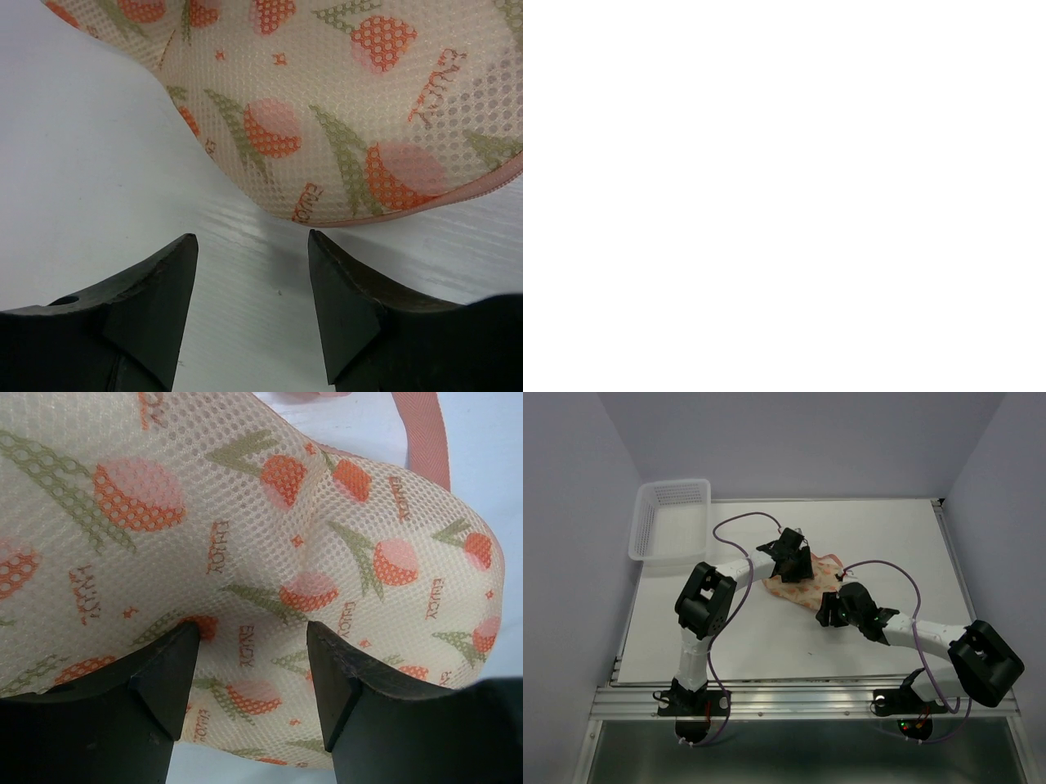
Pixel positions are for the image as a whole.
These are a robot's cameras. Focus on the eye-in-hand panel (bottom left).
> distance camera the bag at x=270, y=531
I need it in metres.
Approximately 0.132 metres.
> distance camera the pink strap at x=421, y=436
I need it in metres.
Approximately 0.178 metres.
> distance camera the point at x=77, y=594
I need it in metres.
Approximately 0.118 metres.
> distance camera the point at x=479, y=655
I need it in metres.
Approximately 0.191 metres.
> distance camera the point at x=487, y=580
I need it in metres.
Approximately 0.174 metres.
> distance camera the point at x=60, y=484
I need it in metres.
Approximately 0.105 metres.
